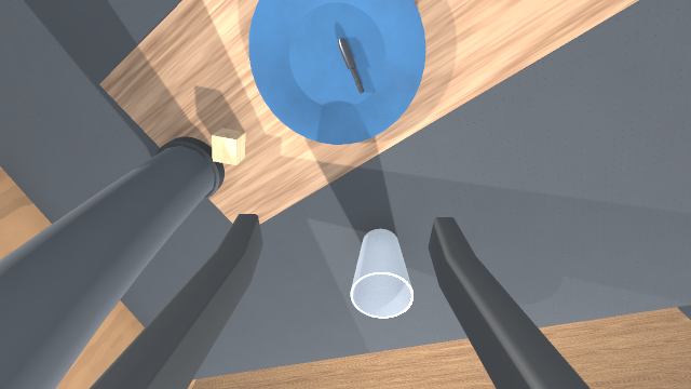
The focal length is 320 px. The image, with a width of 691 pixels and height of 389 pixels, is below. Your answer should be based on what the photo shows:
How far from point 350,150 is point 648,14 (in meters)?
0.34

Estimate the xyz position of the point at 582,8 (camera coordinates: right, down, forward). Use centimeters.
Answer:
(24.3, -19.1, 32.9)

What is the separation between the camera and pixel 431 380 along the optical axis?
205.0cm

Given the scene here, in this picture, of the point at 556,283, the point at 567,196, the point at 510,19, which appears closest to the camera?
the point at 510,19

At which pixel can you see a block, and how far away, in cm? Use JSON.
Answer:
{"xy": [228, 146], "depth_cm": 40.0}

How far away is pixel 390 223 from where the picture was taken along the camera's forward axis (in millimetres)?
473

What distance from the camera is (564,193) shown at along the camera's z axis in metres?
0.43

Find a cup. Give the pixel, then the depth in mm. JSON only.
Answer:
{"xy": [381, 287], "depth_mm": 452}

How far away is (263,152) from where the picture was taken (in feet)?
1.43

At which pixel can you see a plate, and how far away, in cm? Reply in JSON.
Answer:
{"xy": [321, 74], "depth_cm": 37.6}

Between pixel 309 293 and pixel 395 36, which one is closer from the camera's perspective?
pixel 395 36

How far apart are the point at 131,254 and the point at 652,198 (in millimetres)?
605

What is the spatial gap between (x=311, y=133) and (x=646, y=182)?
1.420ft

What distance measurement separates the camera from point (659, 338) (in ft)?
5.65

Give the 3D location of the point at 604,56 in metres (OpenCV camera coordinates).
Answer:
(0.281, -0.150, 0.349)

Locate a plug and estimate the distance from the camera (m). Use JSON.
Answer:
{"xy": [350, 62], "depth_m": 0.358}

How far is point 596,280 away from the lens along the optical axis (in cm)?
49.2

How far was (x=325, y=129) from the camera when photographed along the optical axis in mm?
397

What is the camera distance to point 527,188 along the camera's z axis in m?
0.43

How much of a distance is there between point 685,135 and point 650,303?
0.28 m

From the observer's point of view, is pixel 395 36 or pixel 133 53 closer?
pixel 395 36
